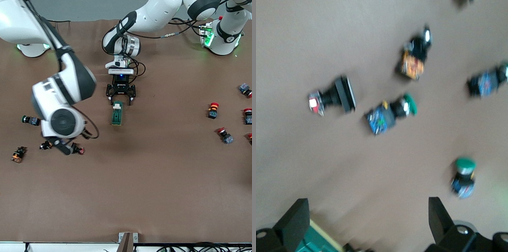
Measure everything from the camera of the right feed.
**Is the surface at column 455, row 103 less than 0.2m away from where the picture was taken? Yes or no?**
No.

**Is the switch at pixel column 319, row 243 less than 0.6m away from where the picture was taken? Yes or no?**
Yes.

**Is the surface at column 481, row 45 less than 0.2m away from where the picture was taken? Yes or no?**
No.

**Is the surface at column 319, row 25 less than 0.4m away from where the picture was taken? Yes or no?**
Yes.

